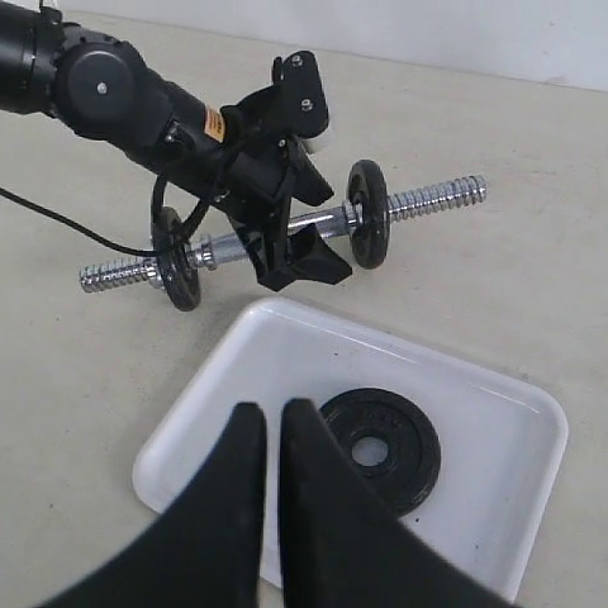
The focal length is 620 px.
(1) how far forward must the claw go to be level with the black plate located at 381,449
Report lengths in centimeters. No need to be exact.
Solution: 26 centimeters.
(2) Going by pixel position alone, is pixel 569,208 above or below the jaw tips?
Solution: Above.
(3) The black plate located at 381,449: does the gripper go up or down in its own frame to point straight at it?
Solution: Down.
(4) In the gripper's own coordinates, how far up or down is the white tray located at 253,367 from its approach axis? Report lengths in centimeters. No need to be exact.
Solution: 17 centimeters down.
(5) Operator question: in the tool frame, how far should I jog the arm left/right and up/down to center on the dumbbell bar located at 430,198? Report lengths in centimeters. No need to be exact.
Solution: 13 centimeters to the right, then 5 centimeters down.
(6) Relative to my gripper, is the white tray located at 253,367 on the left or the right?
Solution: Left.
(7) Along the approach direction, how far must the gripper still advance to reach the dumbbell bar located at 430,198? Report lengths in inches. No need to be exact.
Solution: 16 inches.
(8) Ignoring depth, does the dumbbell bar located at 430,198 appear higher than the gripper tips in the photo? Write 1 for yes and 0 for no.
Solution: 1.
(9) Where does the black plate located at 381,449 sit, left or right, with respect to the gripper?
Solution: Right.
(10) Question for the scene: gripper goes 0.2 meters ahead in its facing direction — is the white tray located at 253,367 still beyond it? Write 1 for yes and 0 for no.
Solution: 1
